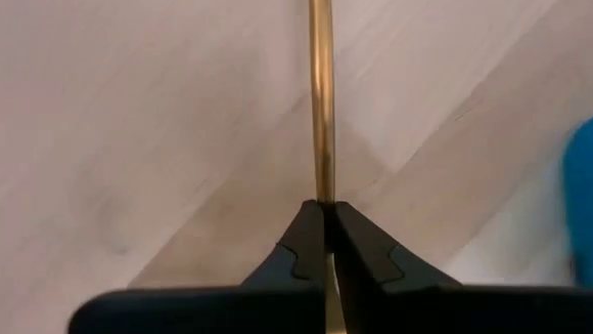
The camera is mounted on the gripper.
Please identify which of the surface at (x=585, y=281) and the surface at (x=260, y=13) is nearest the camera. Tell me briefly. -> The surface at (x=260, y=13).
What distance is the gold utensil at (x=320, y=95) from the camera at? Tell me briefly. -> Depth: 11.9 centimeters.
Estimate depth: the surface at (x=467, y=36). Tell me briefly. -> Depth: 12.9 centimeters.
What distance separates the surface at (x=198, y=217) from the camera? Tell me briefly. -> Approximately 11.9 centimeters.
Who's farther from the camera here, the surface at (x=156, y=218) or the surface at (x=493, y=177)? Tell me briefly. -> The surface at (x=493, y=177), by depth.
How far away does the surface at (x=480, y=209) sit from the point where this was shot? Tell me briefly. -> Around 14.7 centimeters.
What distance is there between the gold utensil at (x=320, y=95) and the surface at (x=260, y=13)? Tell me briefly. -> Best guess: 3.4 centimeters.
